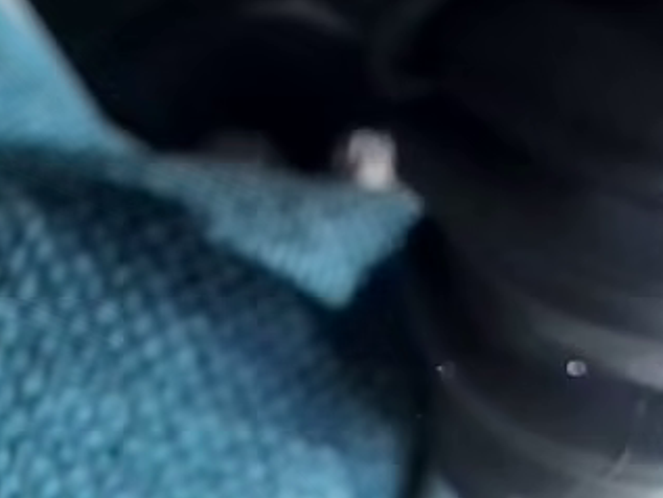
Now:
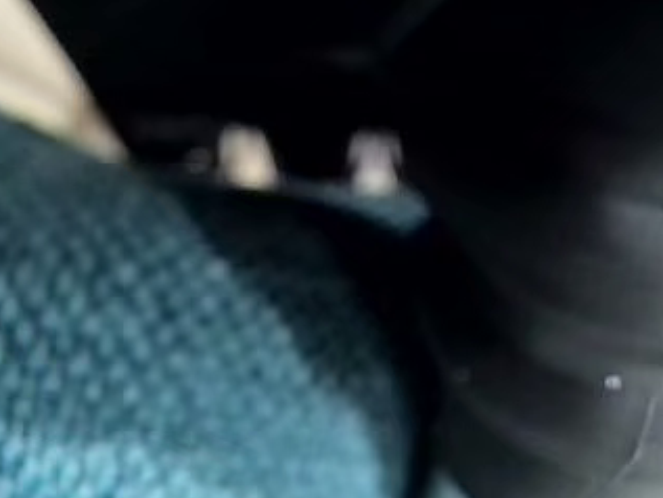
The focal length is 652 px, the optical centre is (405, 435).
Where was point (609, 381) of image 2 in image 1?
moved
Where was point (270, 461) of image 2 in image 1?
moved
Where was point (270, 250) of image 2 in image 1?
moved
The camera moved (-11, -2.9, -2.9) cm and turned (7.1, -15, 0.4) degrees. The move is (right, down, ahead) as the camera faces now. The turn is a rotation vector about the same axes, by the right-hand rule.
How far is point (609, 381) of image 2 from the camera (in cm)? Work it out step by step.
In image 1: it moved, so can't triangulate
Depth by eye: about 6.7 cm
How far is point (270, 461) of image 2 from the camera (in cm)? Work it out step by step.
In image 1: it moved, so can't triangulate
Depth by eye: about 7.8 cm
